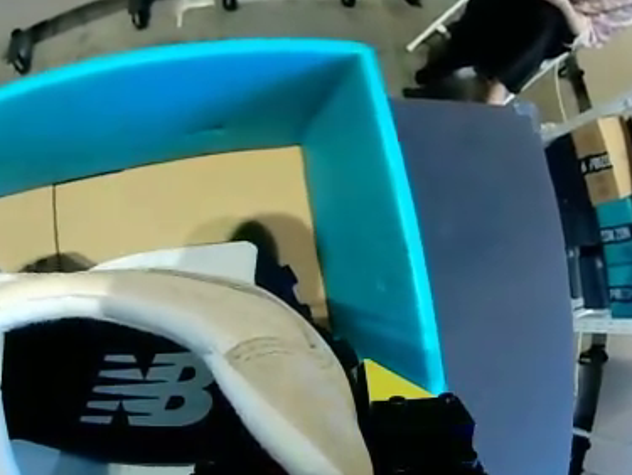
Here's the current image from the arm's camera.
[INFO] pixel x=236, y=144 distance from viewpoint: 26 cm
[INFO] depth reading for pixel x=260, y=181: 28 cm
[INFO] Euclidean distance pixel x=171, y=34 to pixel x=594, y=260: 175 cm
[INFO] camera-to-pixel x=171, y=34 distance: 104 cm
[INFO] sensor-to-pixel x=594, y=260 distance: 101 cm
